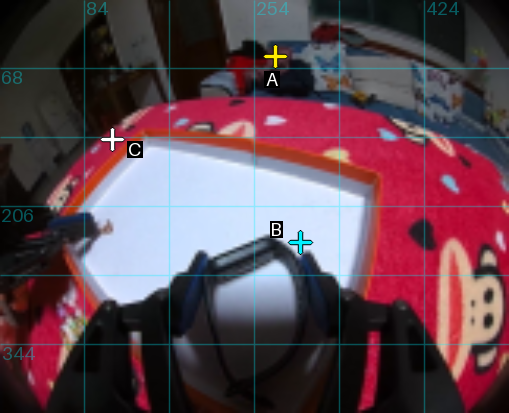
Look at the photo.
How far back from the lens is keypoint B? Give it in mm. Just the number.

137

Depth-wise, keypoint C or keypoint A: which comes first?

keypoint C

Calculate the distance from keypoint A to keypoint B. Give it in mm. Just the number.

1442

